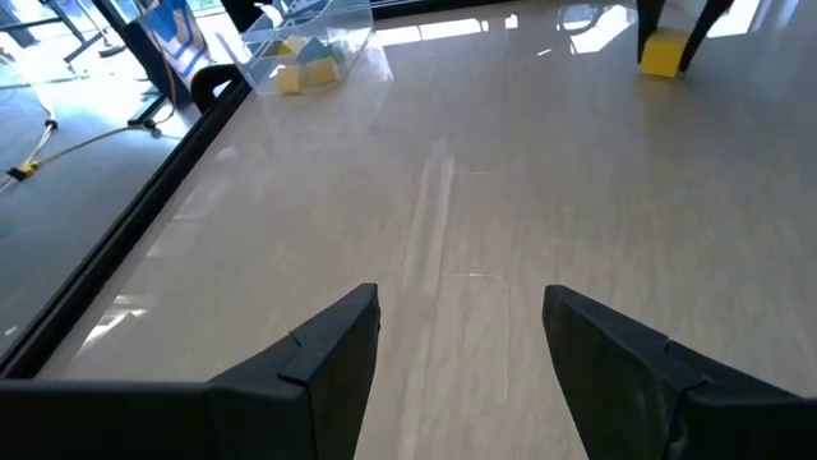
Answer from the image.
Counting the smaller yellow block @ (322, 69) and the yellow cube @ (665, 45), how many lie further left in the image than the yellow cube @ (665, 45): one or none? one
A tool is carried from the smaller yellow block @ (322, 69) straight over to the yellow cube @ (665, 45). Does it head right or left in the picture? right
